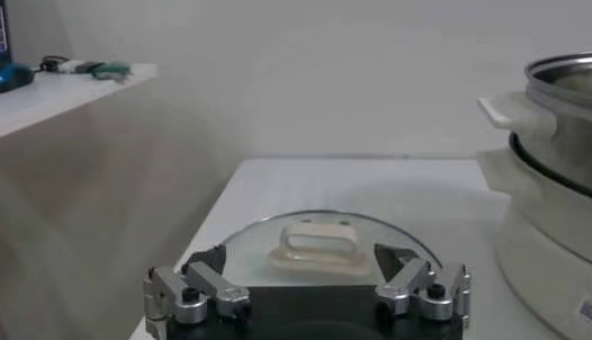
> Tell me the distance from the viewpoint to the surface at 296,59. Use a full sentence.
In this image, the depth of the surface at 296,59 is roughly 26.7 in.
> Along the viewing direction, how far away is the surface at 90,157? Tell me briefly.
The surface at 90,157 sits 32.1 in from the camera.
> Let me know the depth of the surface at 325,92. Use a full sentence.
The distance between the lens and the surface at 325,92 is 27.4 in.
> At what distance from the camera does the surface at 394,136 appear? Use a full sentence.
Measured from the camera, the surface at 394,136 is 28.0 in away.
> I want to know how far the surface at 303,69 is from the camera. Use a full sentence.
In this image, the depth of the surface at 303,69 is roughly 27.0 in.
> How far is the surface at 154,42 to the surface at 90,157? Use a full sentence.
The real-world distance between the surface at 154,42 and the surface at 90,157 is approximately 12.2 in.
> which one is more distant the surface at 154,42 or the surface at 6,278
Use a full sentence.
Between the surface at 154,42 and the surface at 6,278, the greater distance from the camera belongs to the surface at 6,278.
